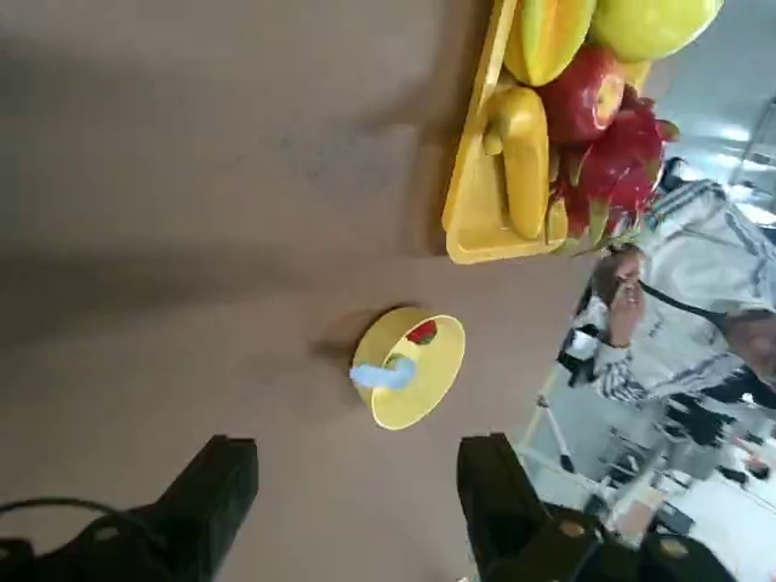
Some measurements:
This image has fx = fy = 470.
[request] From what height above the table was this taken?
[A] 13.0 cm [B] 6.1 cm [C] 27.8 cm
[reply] C
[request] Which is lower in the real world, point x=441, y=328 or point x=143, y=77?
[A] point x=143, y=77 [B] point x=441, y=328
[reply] A
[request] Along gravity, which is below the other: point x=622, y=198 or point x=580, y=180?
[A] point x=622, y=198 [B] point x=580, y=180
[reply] B
